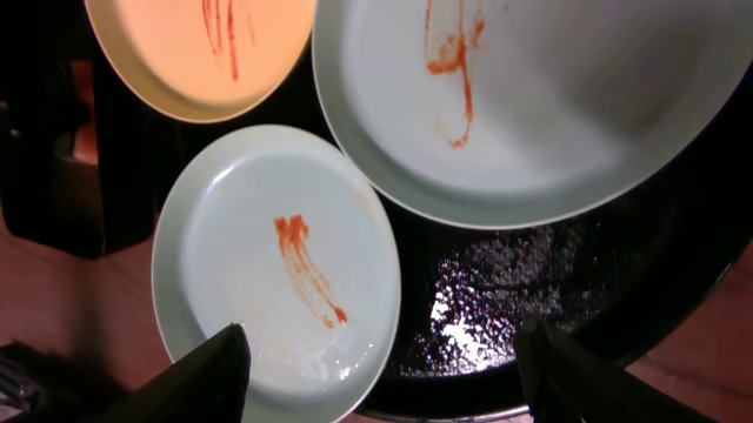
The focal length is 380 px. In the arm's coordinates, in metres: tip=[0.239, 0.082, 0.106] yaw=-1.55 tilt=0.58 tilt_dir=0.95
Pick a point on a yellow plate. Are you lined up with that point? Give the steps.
Yellow plate: pixel (201, 53)
Spot straight below the gripper: (477, 259)
Offset right in the picture ≈ -0.186 m
Offset up in the picture ≈ 0.125 m
Picture right, in the arm's axes = (cos(yaw), sin(yaw)) = (cos(-1.55), sin(-1.55)) = (0.021, -1.000)
Picture up, in the arm's axes = (-sin(yaw), cos(yaw)) = (1.000, 0.021)
Move = offset right × picture right + offset up × picture up = -0.186 × (0.021, -1.000) + 0.125 × (1.000, 0.021) = (0.121, 0.189) m
Goal = tip + move = (0.239, 0.082) + (0.121, 0.189) = (0.360, 0.271) m
Distance to move = √(0.121² + 0.189²) = 0.224 m
Lined up (within 0.02 m)? 0.224 ≥ 0.02, so no
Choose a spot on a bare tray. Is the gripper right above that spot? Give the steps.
Bare tray: pixel (518, 319)
Spot straight below the gripper: (477, 259)
Offset right in the picture ≈ 0.021 m
Offset up in the picture ≈ -0.027 m
Picture right, in the arm's axes = (cos(yaw), sin(yaw)) = (cos(-1.55), sin(-1.55)) = (0.021, -1.000)
Picture up, in the arm's axes = (-sin(yaw), cos(yaw)) = (1.000, 0.021)
Move = offset right × picture right + offset up × picture up = 0.021 × (0.021, -1.000) + (-0.027) × (1.000, 0.021) = (-0.027, -0.022) m
Goal = tip + move = (0.239, 0.082) + (-0.027, -0.022) = (0.212, 0.060) m
Distance to move = √((-0.027)² + (-0.022)²) = 0.035 m
Lined up (within 0.02 m)? 0.035 ≥ 0.02, so no
